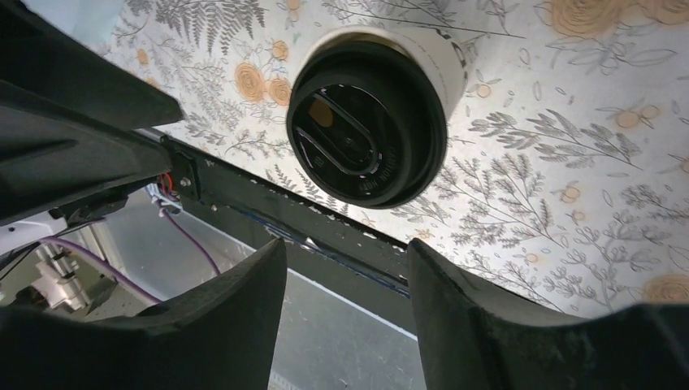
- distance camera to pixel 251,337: 0.096 m
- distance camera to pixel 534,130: 0.249 m
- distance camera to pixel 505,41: 0.232 m
